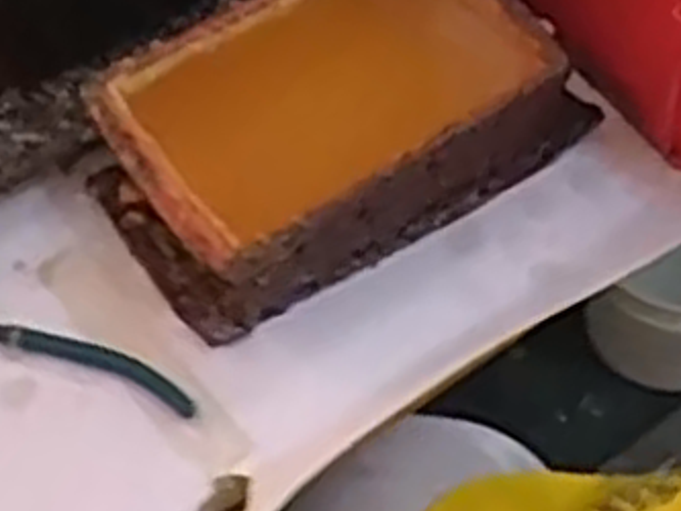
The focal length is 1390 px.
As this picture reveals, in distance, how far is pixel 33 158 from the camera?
0.729m

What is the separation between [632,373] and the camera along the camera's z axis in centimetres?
147.1

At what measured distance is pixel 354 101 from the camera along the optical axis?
69.3cm

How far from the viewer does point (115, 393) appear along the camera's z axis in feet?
2.206

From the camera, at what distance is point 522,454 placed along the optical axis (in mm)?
784

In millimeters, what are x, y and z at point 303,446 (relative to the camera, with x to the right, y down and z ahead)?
(-15, 85, 648)

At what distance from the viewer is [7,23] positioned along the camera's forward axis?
2.501ft

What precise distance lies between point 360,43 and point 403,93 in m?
0.032

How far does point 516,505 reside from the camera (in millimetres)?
711

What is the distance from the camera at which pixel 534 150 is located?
0.705m

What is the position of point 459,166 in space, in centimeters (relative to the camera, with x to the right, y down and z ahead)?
(5.8, -4.4, 68.8)

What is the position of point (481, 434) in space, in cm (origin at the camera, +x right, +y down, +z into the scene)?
(7.9, 9.9, 78.2)

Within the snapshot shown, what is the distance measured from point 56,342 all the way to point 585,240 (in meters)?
0.254

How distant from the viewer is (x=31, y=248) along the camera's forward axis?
0.719m

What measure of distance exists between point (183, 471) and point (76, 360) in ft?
0.252

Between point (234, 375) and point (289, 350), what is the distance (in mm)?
27

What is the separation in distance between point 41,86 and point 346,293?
0.679ft
